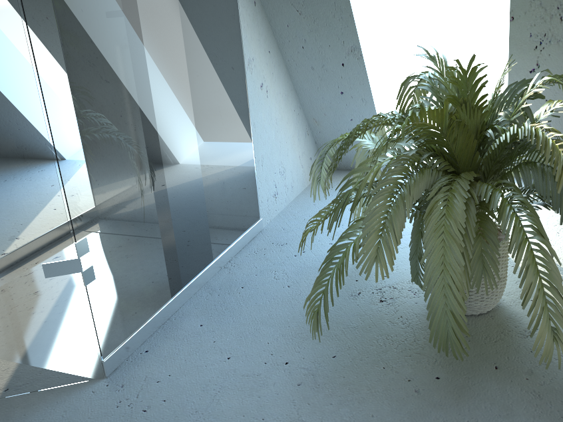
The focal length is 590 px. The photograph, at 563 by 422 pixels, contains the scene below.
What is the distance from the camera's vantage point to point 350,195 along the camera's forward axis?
5.96 ft

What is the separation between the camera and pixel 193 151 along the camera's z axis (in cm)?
227

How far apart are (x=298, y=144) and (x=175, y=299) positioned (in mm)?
1403

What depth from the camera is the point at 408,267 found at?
94.8 inches

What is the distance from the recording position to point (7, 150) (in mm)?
1577

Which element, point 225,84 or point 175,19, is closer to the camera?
point 175,19

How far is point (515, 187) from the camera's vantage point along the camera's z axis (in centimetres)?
170

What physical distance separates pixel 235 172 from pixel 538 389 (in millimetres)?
1498

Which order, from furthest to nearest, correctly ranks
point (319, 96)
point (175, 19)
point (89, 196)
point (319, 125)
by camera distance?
1. point (319, 125)
2. point (319, 96)
3. point (175, 19)
4. point (89, 196)

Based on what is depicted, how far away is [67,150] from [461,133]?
1154mm

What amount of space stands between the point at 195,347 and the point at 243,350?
0.54 ft

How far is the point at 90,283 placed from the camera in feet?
5.82

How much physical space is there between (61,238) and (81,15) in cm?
63

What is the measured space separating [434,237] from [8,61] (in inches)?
47.7

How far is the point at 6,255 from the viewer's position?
167cm

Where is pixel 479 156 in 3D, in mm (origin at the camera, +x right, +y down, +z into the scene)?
(666, -183, 1985)

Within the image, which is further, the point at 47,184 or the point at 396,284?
the point at 396,284

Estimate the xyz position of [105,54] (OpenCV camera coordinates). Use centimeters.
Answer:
(-53, -47, 177)

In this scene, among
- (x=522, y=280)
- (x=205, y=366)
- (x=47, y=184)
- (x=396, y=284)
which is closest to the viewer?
(x=522, y=280)

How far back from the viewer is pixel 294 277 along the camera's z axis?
7.88 feet

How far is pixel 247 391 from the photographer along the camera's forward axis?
1.74 meters

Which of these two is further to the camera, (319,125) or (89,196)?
(319,125)

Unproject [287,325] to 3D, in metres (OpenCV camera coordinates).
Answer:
(0.02, 0.40, 2.07)
